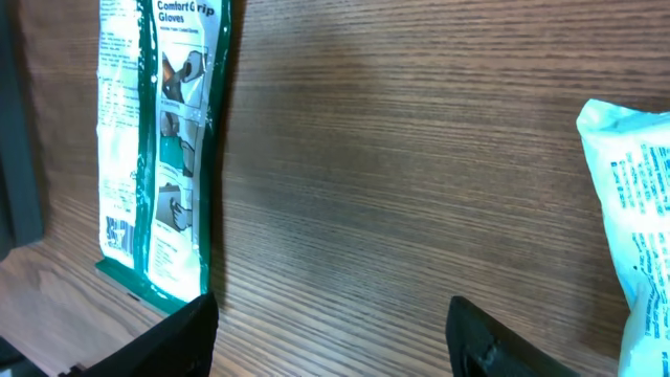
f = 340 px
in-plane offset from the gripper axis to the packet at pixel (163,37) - left 11.6 centimeters / up 6.9 centimeters
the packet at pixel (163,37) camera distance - 22.9 centimeters
